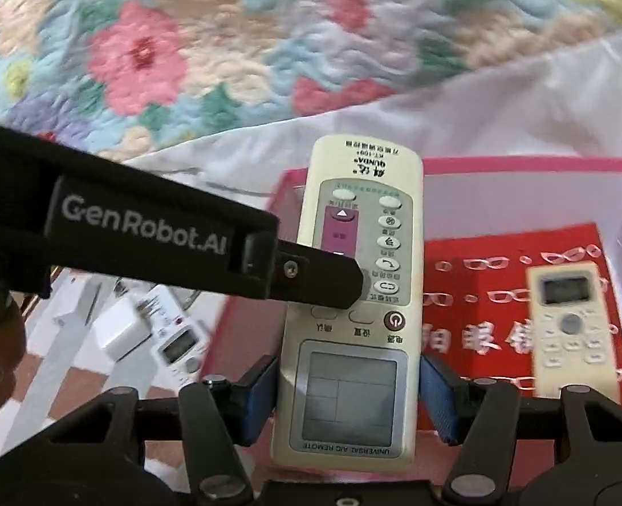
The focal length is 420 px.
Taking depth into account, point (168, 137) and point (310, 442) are 46.5 centimetres apart.
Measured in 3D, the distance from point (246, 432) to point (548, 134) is 36.0 centimetres.
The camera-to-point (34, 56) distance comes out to 44.4 centimetres.
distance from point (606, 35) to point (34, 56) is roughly 65.3 centimetres
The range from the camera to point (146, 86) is 48.1 centimetres.
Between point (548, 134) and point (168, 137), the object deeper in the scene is point (168, 137).
